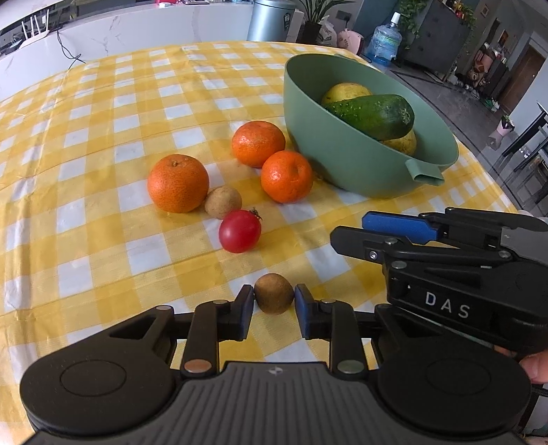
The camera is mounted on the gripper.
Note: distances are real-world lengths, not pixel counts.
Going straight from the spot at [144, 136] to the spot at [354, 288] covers 24.8 centimetres.
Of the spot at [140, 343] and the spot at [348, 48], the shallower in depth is the spot at [140, 343].
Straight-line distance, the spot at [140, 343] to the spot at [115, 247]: 13.2 centimetres.
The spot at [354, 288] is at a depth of 19.3 centimetres.
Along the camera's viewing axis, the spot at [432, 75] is 255.9 centimetres out.
